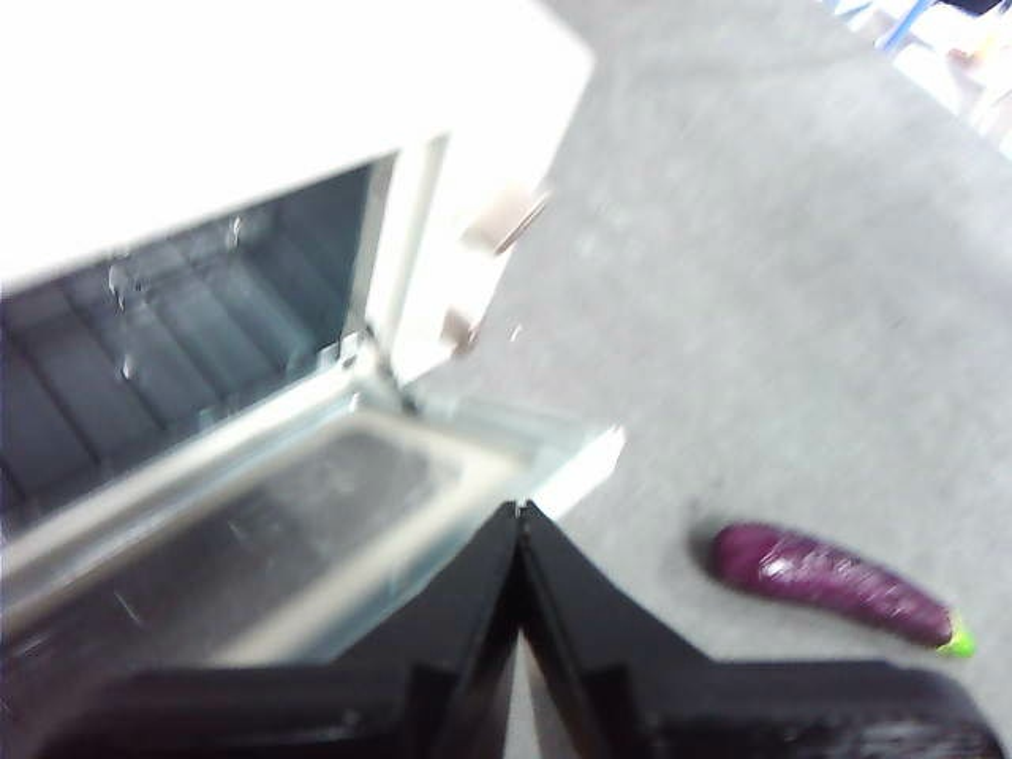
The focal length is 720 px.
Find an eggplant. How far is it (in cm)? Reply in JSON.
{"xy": [767, 560], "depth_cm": 38.7}
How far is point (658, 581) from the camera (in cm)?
39.6
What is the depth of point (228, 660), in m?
0.312
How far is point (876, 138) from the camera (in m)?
0.709
